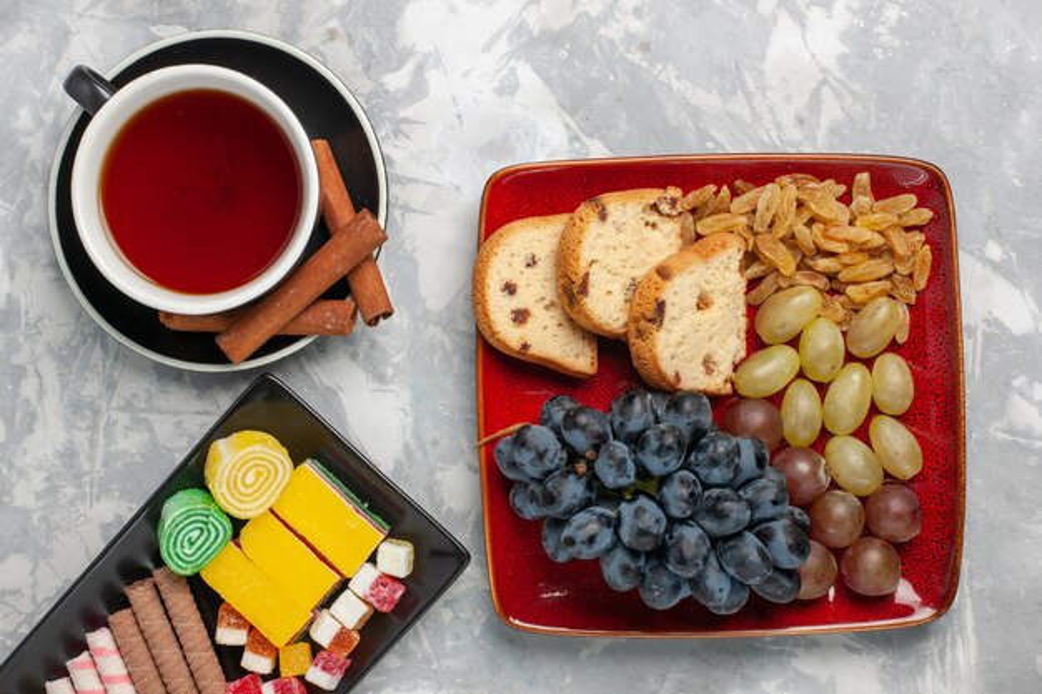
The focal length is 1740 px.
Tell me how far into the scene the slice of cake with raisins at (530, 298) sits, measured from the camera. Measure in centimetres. The depth is 76.2 centimetres.
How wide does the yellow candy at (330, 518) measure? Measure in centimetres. About 2.9 centimetres.
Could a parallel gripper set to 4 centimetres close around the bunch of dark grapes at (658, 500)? Nope.
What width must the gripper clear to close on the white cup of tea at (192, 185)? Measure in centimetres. Somewhere near 10.2 centimetres.
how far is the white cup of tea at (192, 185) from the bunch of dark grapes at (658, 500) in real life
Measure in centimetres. Close to 23.2 centimetres.
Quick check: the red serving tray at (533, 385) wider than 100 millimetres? Yep.
